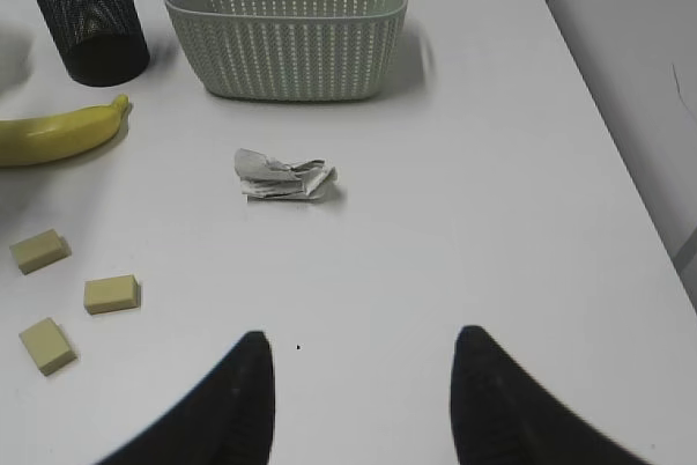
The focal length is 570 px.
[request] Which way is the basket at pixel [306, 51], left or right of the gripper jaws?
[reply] Confirmed: left.
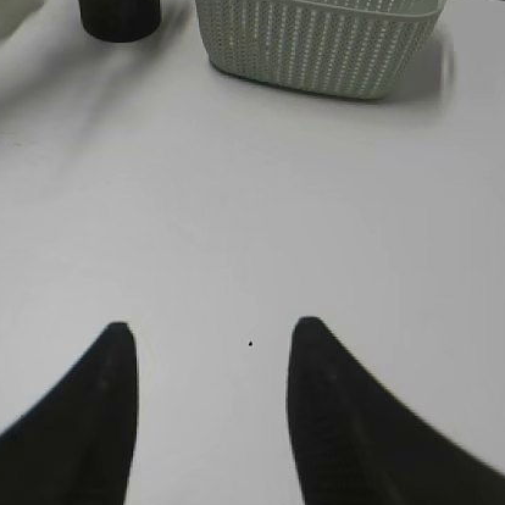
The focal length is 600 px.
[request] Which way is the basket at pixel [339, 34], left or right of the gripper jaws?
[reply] Confirmed: right.
